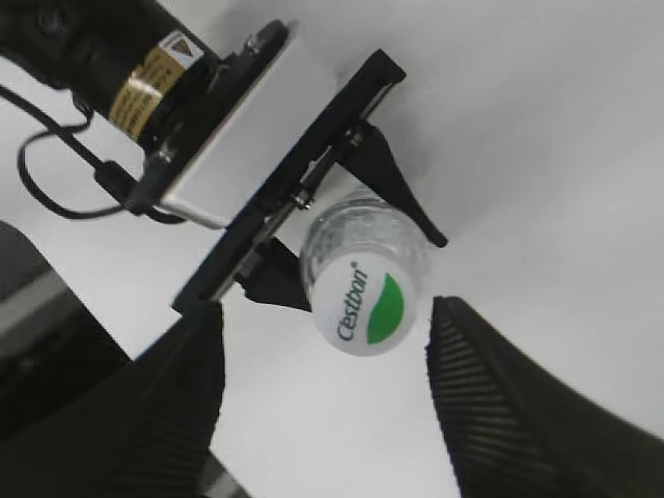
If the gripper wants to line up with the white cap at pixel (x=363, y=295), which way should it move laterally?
right

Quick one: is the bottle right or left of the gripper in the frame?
right

